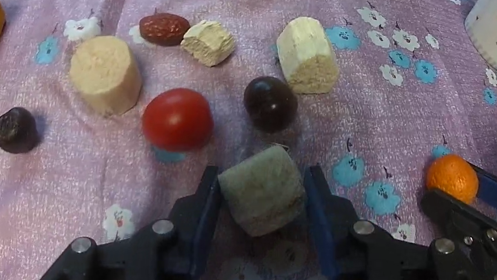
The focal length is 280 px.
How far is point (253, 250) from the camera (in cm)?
11.3
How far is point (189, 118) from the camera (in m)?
0.12
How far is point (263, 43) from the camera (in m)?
0.17
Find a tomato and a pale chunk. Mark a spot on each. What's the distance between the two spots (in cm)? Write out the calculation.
Tomato: at (177, 118), depth ≈ 11.3 cm
Pale chunk: at (263, 199), depth ≈ 9.9 cm
Offset across the image ≈ 4.6 cm
Depth offset = 11.3 − 9.9 = 1.4 cm
Total distance = √(offset across the image² + depth offset²) = √(4.6² + 1.4²) = 4.8 cm
